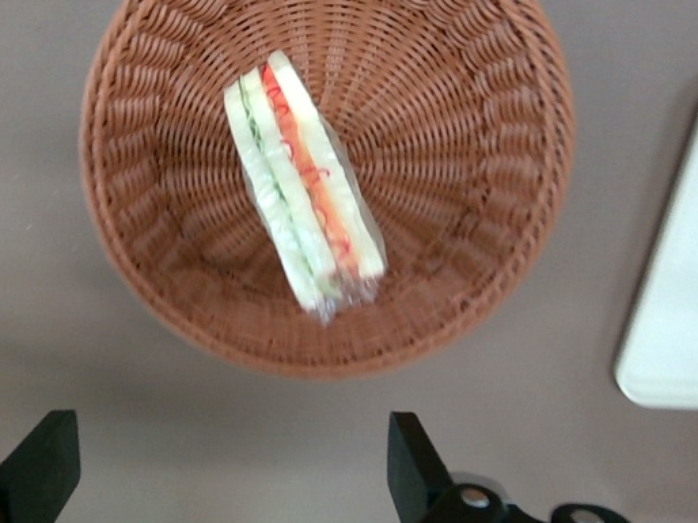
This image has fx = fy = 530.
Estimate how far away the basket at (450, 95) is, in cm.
30.9
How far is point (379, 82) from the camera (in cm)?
32.9
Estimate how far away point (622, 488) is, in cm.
47.1
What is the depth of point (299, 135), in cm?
28.8
